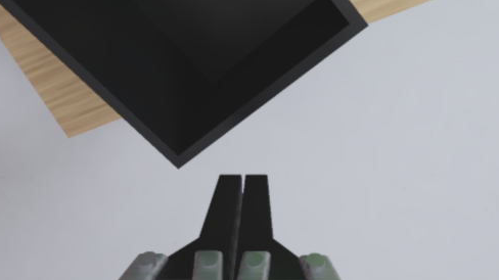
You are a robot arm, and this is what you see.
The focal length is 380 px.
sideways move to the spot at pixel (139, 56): Left by 51 millimeters.
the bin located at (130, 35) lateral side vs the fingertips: Left.
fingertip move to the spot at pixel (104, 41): Left by 61 millimeters, up by 41 millimeters, forward by 45 millimeters.
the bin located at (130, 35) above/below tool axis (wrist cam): Up by 38 millimeters.
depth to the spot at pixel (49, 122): 243 millimeters.
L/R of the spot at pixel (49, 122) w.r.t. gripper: Left.
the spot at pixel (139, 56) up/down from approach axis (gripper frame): Up by 30 millimeters.
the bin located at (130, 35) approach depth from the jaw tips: 66 millimeters.
